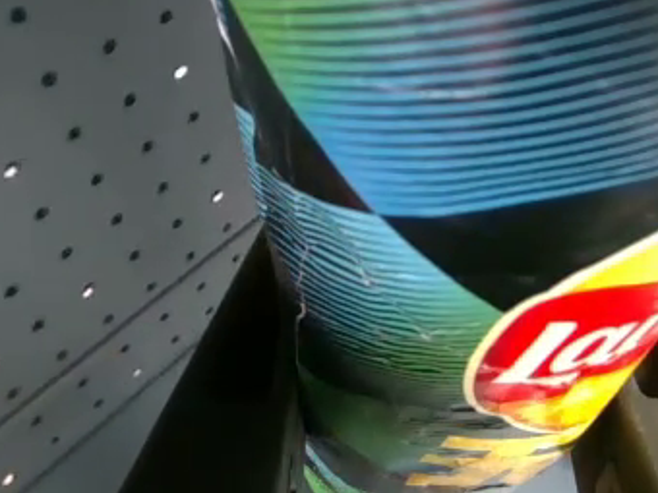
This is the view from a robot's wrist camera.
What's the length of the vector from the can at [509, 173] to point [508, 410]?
About 34 mm.
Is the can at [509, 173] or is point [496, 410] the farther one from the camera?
Point [496, 410].
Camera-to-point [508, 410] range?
About 68 mm.
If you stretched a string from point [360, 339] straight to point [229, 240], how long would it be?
About 247 mm.
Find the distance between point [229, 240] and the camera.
About 306 mm.
